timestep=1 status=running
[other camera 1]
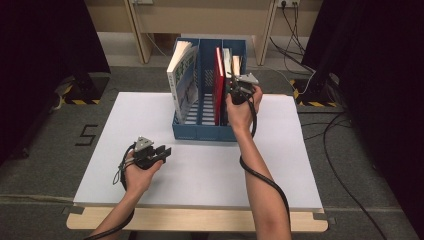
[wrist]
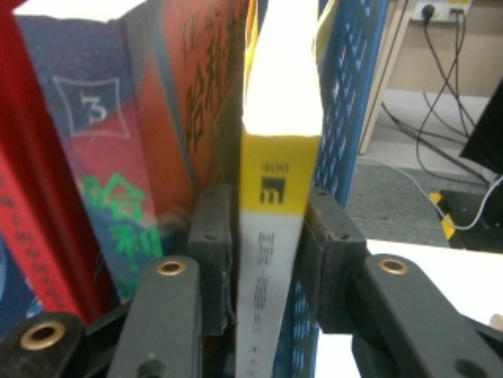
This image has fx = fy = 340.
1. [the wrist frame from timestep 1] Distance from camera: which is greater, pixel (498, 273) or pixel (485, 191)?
Pixel (485, 191), by depth.
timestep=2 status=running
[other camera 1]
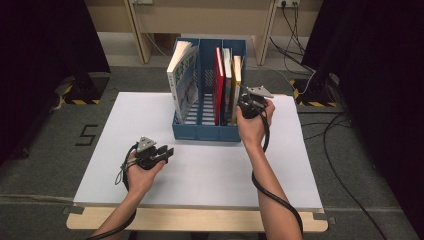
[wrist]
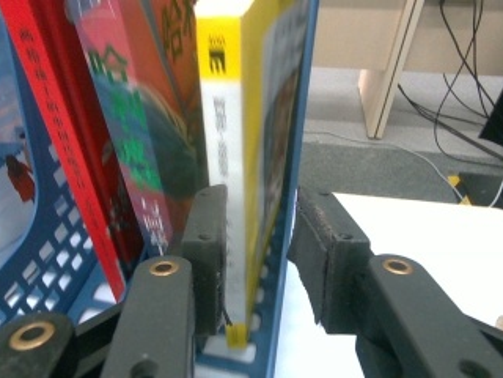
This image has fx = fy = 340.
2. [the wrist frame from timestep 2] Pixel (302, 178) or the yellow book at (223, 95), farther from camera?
It would be pixel (302, 178).
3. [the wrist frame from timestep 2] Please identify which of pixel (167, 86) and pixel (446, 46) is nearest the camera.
It's pixel (167, 86).
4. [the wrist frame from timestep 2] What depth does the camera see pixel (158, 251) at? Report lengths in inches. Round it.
Maybe 6 in.
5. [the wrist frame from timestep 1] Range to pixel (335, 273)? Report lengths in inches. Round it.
The camera is 3 in from pixel (335, 273).
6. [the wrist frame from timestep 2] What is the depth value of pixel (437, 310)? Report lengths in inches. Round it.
About 2 in.
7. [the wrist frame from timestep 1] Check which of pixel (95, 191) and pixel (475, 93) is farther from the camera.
The more distant is pixel (475, 93).
